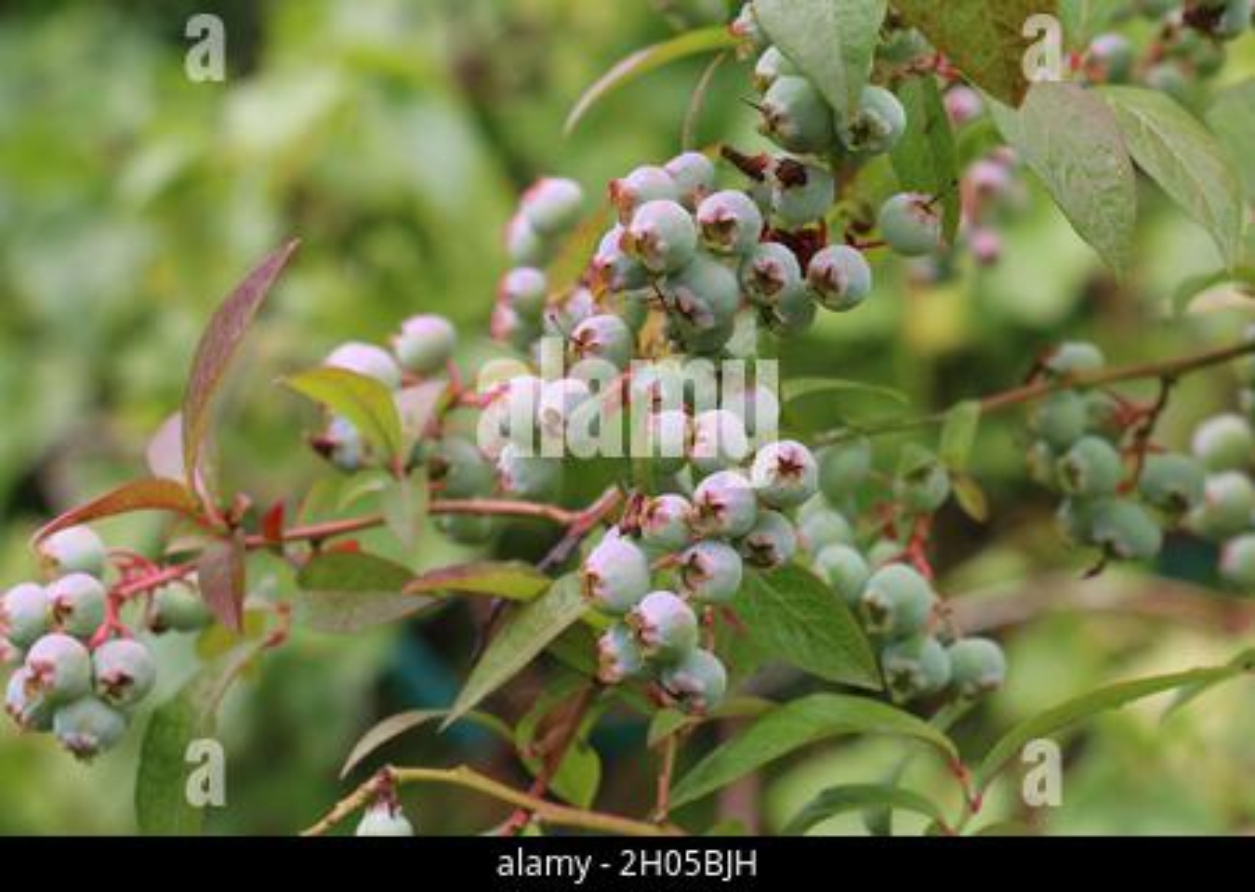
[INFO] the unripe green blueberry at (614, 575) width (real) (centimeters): 1.1
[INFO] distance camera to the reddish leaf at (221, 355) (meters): 0.452
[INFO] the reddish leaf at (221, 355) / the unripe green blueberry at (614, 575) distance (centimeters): 8.0
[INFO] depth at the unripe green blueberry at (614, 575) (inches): 16.1
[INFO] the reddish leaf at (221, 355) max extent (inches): 1.5
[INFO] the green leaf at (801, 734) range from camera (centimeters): 44.9
